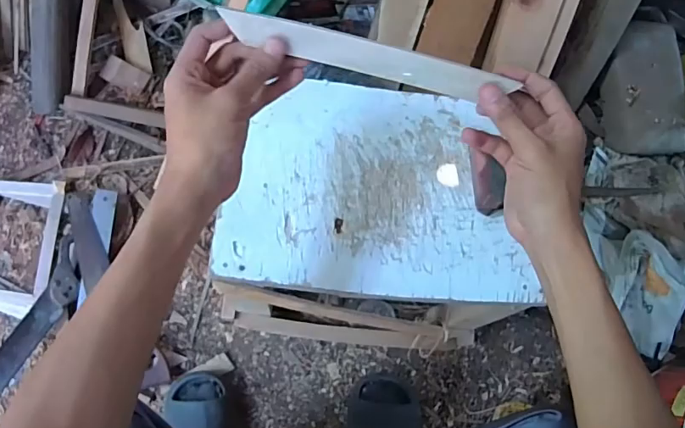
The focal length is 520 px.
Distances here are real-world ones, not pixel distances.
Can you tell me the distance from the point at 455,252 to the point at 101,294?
34.9 centimetres

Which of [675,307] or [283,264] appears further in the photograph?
[675,307]

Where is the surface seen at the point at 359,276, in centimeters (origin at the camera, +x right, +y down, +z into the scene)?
(1.7, 6.0, 50.5)

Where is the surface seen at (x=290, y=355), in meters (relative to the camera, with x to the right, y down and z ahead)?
(-0.079, 0.228, 0.819)

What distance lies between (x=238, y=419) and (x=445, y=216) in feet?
1.576

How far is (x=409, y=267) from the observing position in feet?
1.689

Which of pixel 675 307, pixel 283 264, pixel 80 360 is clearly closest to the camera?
pixel 80 360

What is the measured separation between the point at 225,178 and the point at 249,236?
17.6cm

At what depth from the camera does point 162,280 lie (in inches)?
12.20

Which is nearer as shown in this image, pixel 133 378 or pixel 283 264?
pixel 133 378

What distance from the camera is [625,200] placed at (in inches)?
35.95

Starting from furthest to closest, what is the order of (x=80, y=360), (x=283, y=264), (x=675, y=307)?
(x=675, y=307)
(x=283, y=264)
(x=80, y=360)

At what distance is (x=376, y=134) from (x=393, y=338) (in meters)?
0.399

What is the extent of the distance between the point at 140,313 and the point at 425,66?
0.253m

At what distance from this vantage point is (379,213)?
533mm

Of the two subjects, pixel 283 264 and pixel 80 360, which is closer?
pixel 80 360

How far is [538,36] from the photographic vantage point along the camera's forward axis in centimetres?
80.7

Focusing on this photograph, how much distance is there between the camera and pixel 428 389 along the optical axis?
2.668ft

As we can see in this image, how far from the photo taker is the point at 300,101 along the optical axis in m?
0.556

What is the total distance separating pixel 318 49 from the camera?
353 mm

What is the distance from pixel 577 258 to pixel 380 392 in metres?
0.512

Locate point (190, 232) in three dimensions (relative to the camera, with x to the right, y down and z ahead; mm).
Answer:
(-95, 13, 321)

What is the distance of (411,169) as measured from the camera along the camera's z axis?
0.550 metres
